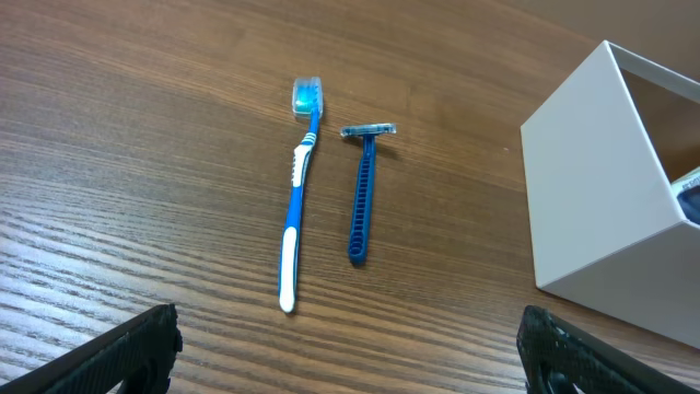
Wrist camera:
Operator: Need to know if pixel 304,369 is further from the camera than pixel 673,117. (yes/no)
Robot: No.
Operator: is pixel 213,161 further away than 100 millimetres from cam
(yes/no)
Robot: Yes.
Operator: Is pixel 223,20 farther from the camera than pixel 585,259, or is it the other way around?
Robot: Pixel 223,20.
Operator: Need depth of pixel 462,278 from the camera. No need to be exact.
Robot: 246 millimetres.
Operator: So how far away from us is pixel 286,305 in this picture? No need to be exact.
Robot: 197 millimetres.
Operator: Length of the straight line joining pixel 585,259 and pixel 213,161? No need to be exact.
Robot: 248 millimetres.
